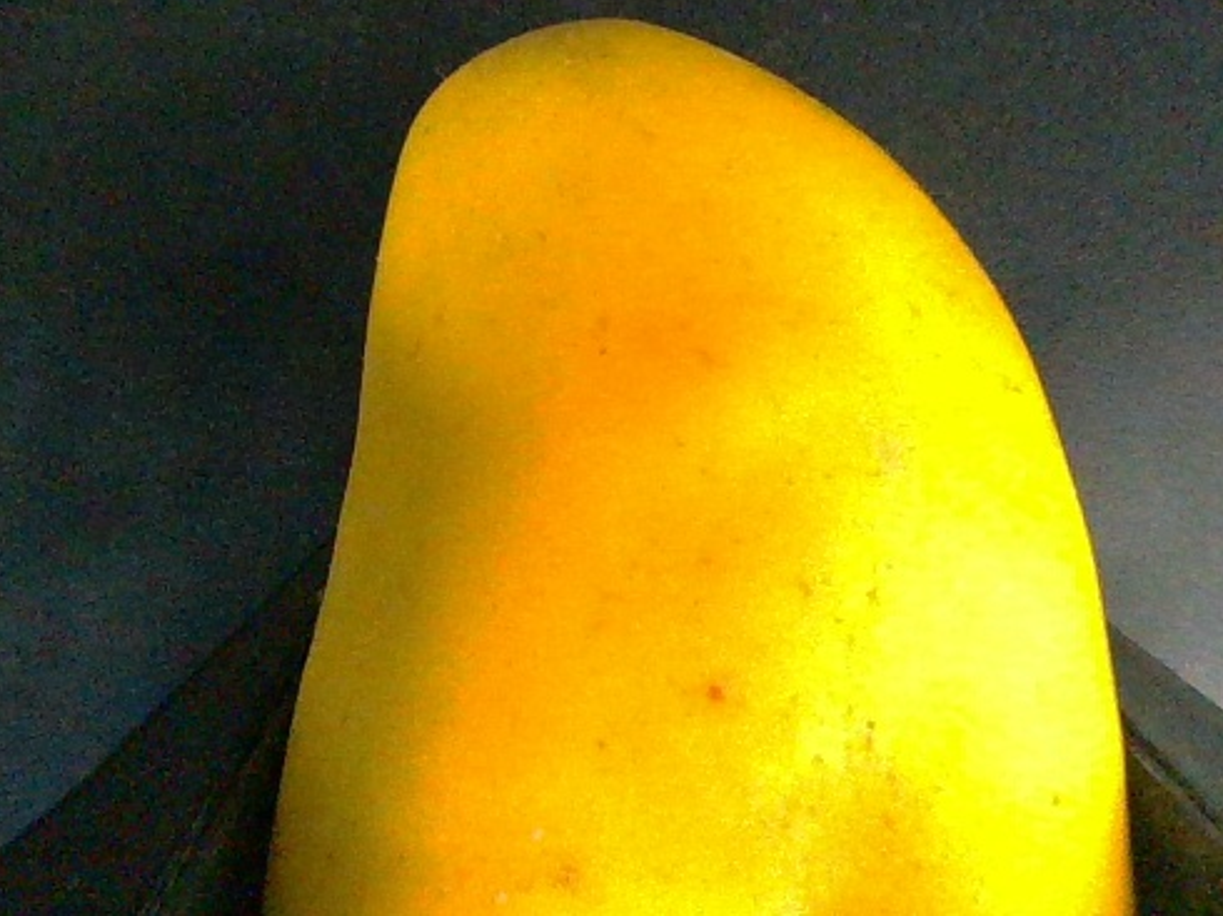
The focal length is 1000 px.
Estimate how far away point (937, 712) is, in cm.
6.2
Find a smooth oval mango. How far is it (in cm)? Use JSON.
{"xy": [722, 545], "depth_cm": 6.2}
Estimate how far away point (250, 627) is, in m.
0.079
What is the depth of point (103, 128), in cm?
14.9
